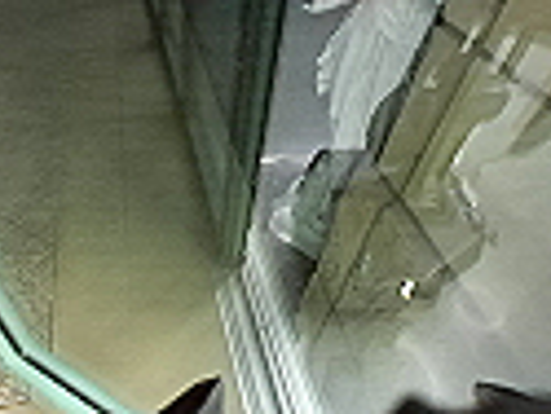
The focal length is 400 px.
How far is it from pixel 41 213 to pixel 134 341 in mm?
603

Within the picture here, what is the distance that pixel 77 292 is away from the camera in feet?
4.244

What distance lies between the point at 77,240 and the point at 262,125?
884 mm

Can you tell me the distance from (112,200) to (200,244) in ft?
1.294

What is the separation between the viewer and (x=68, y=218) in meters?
1.482

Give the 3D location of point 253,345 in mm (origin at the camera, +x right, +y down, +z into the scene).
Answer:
(-65, 424, 1218)

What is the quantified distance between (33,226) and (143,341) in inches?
23.29

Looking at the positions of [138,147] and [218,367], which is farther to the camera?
[138,147]

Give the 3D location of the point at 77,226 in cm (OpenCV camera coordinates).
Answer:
(-70.5, 7.1, 146.5)

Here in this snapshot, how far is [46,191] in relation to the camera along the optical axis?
1505 mm

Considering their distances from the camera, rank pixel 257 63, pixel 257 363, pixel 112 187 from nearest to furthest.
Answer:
pixel 257 63
pixel 257 363
pixel 112 187

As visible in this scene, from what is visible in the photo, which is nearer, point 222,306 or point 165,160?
point 222,306

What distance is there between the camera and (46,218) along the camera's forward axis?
1.457 m

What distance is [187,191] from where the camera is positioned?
1.616m

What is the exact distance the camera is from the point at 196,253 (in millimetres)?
1452

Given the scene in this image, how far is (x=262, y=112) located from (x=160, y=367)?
0.793 meters

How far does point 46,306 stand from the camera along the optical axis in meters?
1.239

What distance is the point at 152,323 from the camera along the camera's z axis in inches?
49.61

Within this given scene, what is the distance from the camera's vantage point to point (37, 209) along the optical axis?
145.5 centimetres

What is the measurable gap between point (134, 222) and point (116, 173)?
277 mm

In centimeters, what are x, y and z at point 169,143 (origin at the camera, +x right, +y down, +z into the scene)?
(-45.9, -28.0, 177.0)

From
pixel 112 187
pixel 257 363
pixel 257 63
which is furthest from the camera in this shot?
pixel 112 187

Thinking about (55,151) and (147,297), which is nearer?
(147,297)
